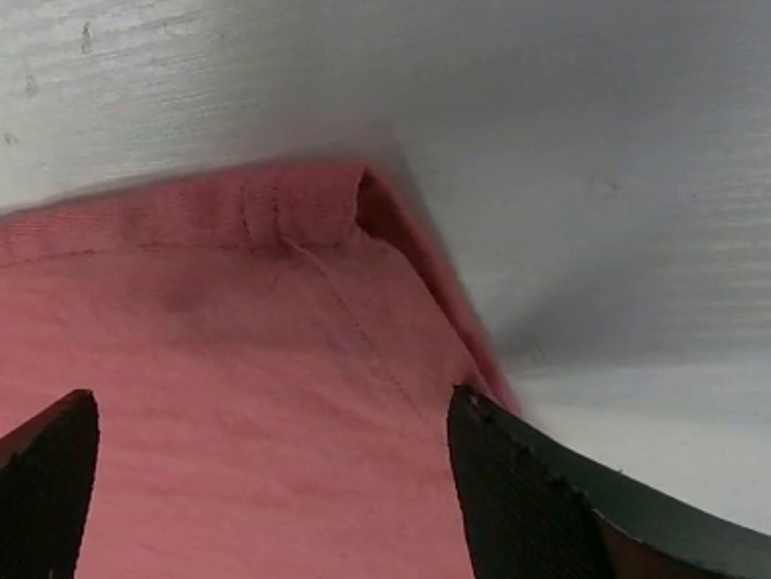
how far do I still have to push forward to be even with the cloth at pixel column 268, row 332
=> I'd say 0.4in.
